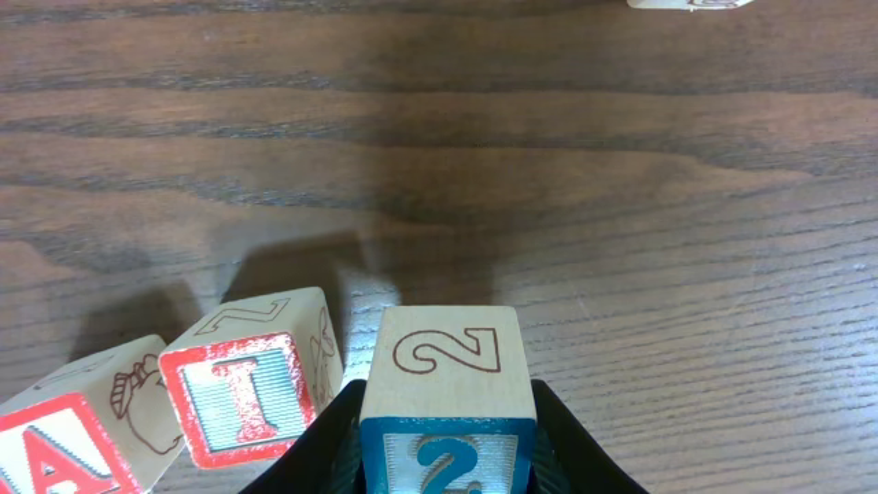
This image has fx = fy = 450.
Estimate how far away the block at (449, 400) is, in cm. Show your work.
Actual span: about 2.9 cm
Edge pixels: (364, 400), (532, 400)
Span in pixels = 532 - 364 = 168 px
Distance from the camera = focal length * actual span / span in pixels = 450 * 2.9 / 168 = 7.8 cm
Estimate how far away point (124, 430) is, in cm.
10.1
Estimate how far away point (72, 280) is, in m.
0.118
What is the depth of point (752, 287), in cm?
12.9
